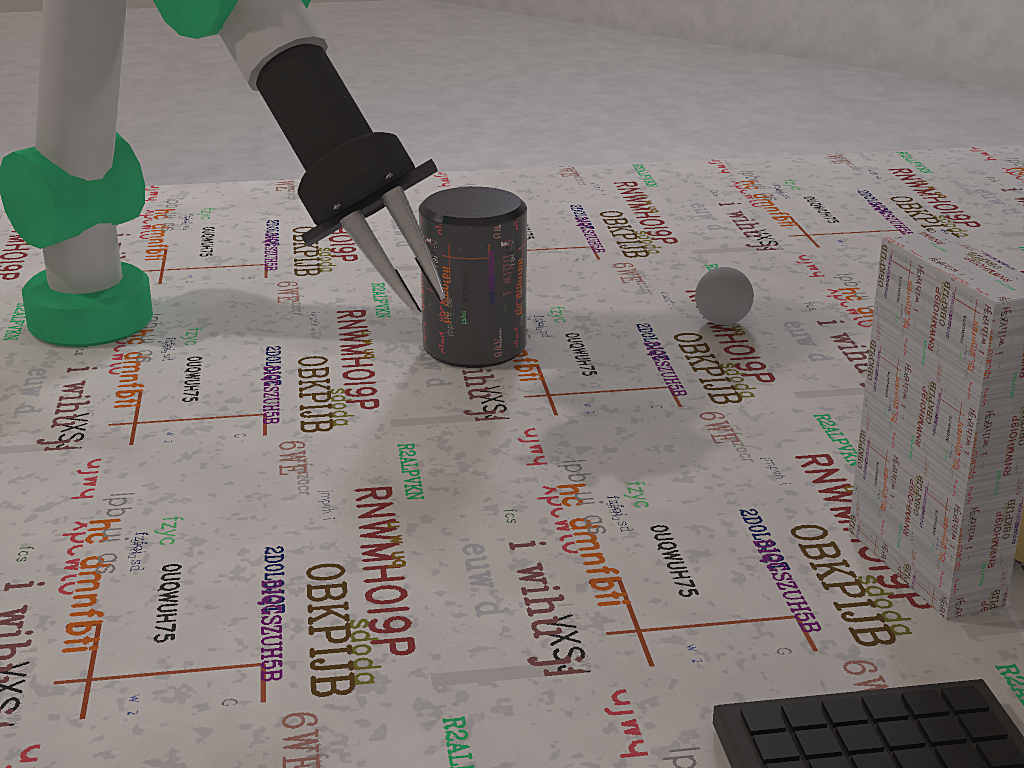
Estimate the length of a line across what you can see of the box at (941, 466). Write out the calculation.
True size ~ 18.6 cm
Edges: (926, 601), (967, 243)
Size in the image = sqrt((967 - 926)**2 + (601 - 243)**2) = 360 px
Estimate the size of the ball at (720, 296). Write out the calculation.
True size ~ 4.2 cm
Edges: (695, 296), (753, 296)
Size in the image = 753 - 695 = 58 px
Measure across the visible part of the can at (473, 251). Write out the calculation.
True size ~ 12.6 cm
Edges: (473, 186), (473, 367)
Size in the image = 367 - 186 = 181 px
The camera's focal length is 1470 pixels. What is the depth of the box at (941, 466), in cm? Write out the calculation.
Distance = focal length * true size / size in the image = 1470 * 18.6 / 360 = 76.0 cm
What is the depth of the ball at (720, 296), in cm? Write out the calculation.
Distance = focal length * true size / size in the image = 1470 * 4.2 / 58 = 106.4 cm
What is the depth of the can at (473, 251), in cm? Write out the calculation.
Distance = focal length * true size / size in the image = 1470 * 12.6 / 181 = 102.3 cm
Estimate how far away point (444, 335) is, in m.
1.016
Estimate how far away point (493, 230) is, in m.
0.980
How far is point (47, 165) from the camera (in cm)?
100.5
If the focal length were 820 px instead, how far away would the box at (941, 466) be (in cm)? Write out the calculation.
Distance = focal length * true size / size in the image = 820 * 18.6 / 360 = 42.4 cm
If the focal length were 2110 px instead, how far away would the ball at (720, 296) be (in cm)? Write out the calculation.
Distance = focal length * true size / size in the image = 2110 * 4.2 / 58 = 152.8 cm
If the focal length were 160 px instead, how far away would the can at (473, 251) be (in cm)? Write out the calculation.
Distance = focal length * true size / size in the image = 160 * 12.6 / 181 = 11.1 cm
